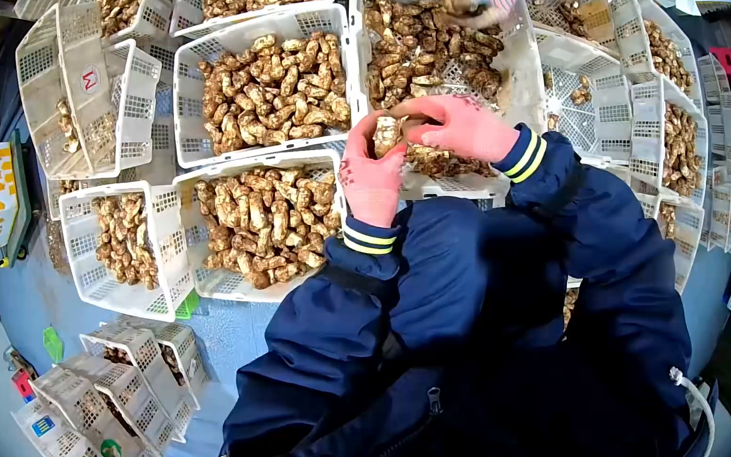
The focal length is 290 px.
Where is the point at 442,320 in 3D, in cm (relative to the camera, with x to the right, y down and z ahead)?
(10.4, 12.5, 36.9)

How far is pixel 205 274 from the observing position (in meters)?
0.738

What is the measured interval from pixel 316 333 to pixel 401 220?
19.6 cm

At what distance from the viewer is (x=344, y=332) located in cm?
30.2

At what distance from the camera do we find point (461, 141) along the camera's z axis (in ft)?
0.926

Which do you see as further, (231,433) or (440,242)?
(440,242)

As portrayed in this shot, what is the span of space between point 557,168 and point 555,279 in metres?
0.166

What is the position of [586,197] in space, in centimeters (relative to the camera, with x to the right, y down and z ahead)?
(22.8, -3.2, 23.1)

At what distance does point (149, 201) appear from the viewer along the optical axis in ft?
1.613

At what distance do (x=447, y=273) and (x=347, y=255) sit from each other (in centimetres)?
14.2

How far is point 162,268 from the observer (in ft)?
1.761

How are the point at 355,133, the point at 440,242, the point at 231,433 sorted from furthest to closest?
the point at 440,242, the point at 355,133, the point at 231,433

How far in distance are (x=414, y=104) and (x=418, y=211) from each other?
0.148 metres

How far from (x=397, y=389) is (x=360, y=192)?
21.0 centimetres

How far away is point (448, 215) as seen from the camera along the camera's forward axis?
0.371m

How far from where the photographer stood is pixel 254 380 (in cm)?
26.0

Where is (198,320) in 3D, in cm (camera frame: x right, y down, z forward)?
(-60.5, 33.4, 88.3)

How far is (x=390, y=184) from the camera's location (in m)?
0.329

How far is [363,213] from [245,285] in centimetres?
54.9

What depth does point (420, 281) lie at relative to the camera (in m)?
0.381

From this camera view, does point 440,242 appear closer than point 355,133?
No

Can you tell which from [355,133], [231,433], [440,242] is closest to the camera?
[231,433]
